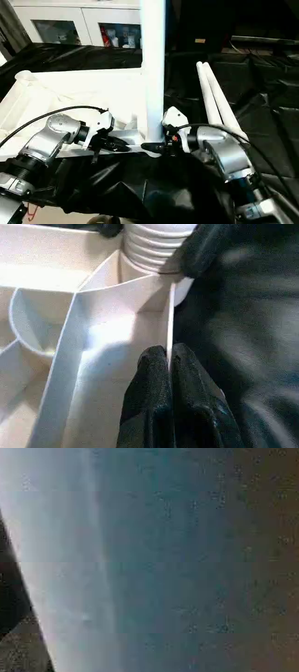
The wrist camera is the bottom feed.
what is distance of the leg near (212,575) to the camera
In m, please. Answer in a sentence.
The leg near (212,575) appears at a camera distance of 0.047 m.
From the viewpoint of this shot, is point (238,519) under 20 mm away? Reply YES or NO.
NO.
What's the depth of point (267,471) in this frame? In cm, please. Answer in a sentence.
The distance between the lens and point (267,471) is 4.1 cm.
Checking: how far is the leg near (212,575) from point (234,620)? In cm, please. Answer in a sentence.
Taking depth into account, the leg near (212,575) and point (234,620) are 0.7 cm apart.
